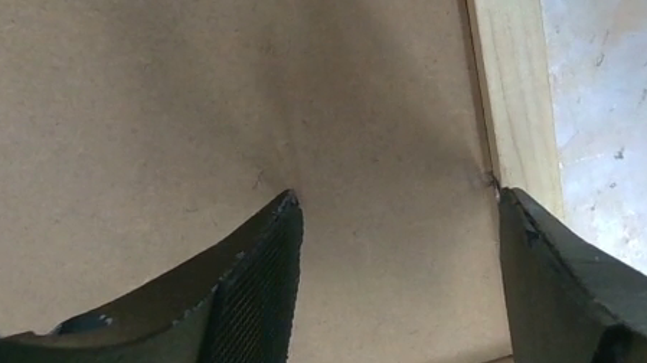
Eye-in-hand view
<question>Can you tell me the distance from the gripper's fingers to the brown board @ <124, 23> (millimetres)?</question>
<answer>Approx. 74 millimetres</answer>
